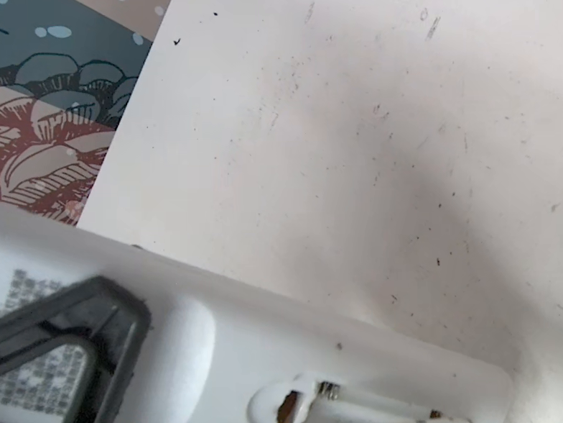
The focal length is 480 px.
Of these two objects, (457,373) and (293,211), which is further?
(293,211)

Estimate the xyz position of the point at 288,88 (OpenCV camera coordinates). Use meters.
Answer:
(0.008, -0.068, 0.304)

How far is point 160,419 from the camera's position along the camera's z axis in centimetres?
14.1

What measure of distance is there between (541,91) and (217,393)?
152 millimetres

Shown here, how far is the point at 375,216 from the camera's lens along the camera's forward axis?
22.7 centimetres

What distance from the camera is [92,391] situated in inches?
5.22

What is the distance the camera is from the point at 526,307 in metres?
0.160

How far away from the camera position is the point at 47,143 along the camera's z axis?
1.734 ft

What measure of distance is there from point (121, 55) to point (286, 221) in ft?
1.044

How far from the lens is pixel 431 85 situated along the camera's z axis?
21.9cm

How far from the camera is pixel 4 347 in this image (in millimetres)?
130

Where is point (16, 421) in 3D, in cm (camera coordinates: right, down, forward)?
(-6.0, 4.8, 14.0)

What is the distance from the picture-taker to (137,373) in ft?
0.453

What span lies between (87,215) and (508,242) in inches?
15.31

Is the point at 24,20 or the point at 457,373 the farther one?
the point at 24,20

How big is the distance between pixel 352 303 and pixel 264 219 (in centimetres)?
8.4

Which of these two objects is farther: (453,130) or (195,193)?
(195,193)

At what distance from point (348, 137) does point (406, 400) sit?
146 millimetres

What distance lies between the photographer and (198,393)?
13.8cm

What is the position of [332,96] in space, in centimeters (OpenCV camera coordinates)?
(3.0, -5.8, 27.2)

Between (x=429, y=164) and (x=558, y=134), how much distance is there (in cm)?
5.9

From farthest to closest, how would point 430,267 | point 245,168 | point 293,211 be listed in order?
1. point 245,168
2. point 293,211
3. point 430,267

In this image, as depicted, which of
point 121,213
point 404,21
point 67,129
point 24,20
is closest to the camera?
point 404,21
